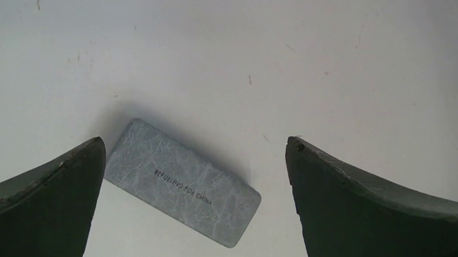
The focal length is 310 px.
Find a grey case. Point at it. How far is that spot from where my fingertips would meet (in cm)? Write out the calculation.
Where the fingertips would meet: at (195, 144), depth ~ 14.9 cm
Grey case: at (155, 169), depth ~ 30.0 cm
Ahead = object depth - fingertip depth = 30.0 - 14.9 = 15.1 cm
Right of the fingertips ~ -4.0 cm
Down from the fingertips ~ 4.2 cm
Distance = sqrt(ahead**2 + right**2 + down**2) = sqrt(15.1**2 + (-4.0)**2 + 4.2**2) = 16.2 cm
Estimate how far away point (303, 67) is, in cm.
38.1
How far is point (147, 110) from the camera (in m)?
0.33
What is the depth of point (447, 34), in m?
0.44
